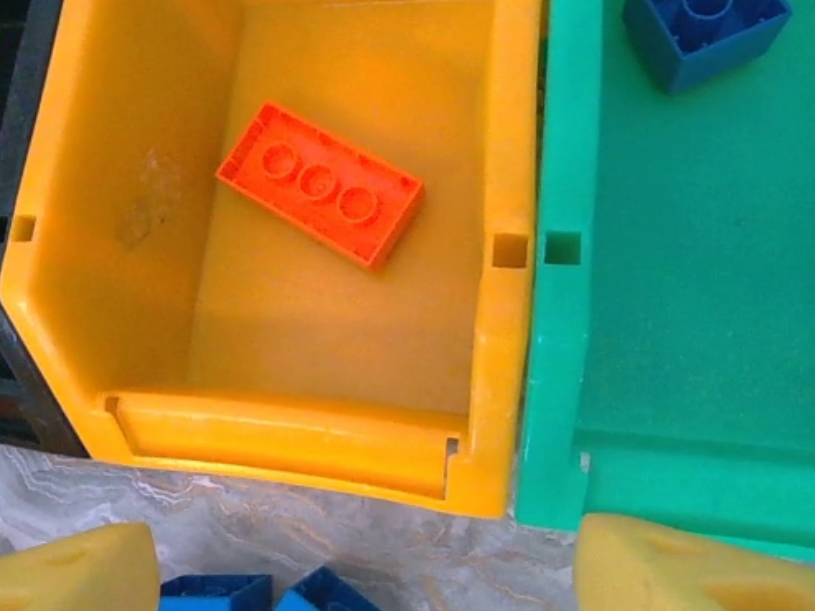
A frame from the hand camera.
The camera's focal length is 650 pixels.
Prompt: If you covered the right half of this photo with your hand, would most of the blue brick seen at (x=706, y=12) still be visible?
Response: no

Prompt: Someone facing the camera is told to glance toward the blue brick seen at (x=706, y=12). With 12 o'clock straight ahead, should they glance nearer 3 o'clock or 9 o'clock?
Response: 9 o'clock

